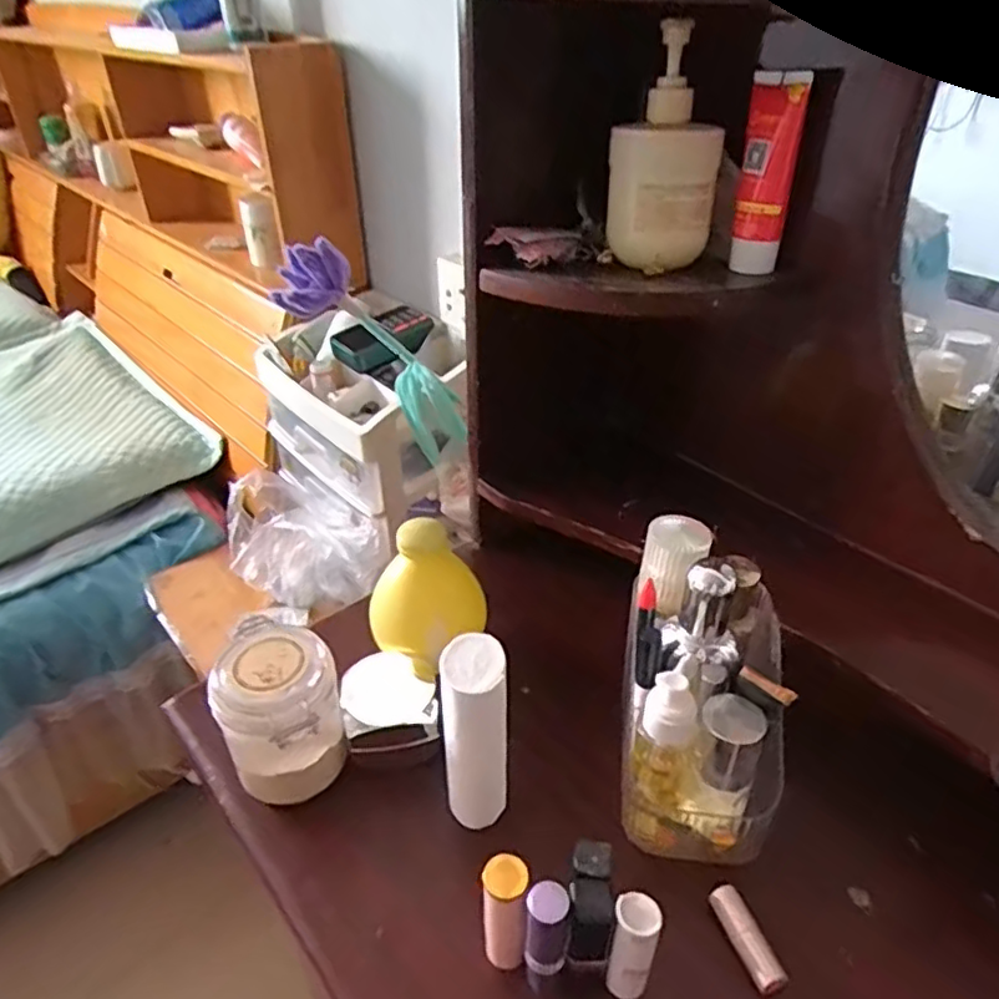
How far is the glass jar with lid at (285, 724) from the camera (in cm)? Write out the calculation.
Opposite edges: (276, 623), (276, 806)
Real span ≈ 12.0 cm
Span in the image = 806 − 623 = 183 px
Focal length ≈ 730 px
Depth = focal length × real span ÷ span in the image = 730 × 12.0 ÷ 183 = 47.9 cm
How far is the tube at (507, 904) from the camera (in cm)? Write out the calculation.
Opposite edges: (504, 853), (504, 970)
Real span ≈ 6.3 cm
Span in the image = 970 − 853 = 117 px
Depth = focal length × real span ÷ span in the image = 730 × 6.3 ÷ 117 = 39.3 cm
